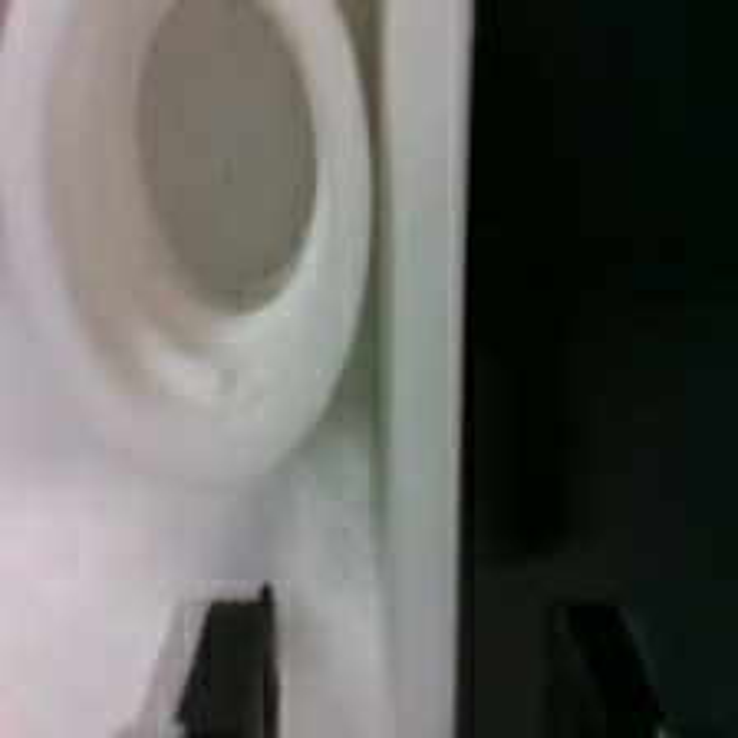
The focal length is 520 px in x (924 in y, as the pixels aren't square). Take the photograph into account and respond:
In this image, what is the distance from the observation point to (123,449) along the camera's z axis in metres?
0.080

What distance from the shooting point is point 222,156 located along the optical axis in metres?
0.077

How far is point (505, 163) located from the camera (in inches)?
3.21

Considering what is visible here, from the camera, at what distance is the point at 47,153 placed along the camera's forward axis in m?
0.071

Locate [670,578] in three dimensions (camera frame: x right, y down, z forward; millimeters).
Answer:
(56, 23, 99)

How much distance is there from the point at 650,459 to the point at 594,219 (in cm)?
2.8

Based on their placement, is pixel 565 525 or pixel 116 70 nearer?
pixel 116 70

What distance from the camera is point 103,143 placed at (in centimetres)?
7.3

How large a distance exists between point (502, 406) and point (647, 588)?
0.121ft

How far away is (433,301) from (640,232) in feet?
0.116

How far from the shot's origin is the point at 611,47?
79 mm

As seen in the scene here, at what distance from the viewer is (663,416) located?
9.2cm

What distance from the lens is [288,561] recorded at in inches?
3.46

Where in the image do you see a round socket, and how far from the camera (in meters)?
[215, 182], 0.078 meters

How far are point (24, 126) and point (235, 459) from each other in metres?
0.038

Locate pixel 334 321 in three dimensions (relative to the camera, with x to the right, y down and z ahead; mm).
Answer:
(-6, -4, 80)
